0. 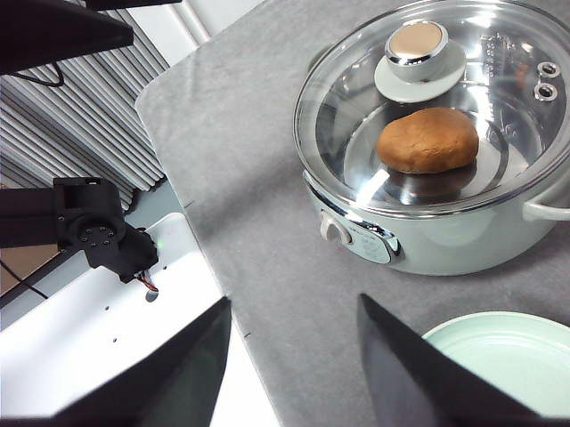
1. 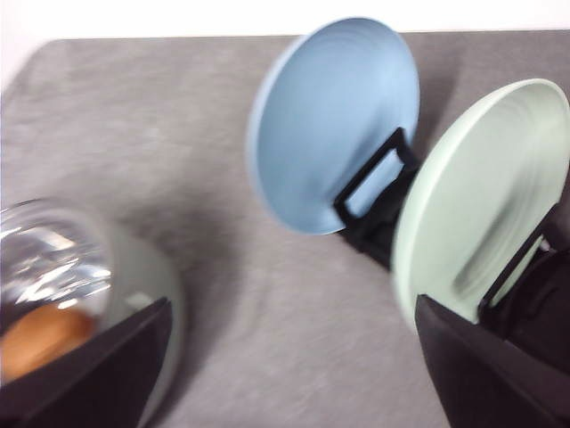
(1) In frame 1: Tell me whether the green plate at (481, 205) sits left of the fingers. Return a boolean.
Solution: false
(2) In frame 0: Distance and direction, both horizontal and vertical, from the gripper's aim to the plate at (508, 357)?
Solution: That's 0.182 m right and 0.166 m down.
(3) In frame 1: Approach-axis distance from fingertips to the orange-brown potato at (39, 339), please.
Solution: Something like 0.208 m.
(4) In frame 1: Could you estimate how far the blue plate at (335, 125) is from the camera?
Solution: 0.395 m from the camera.
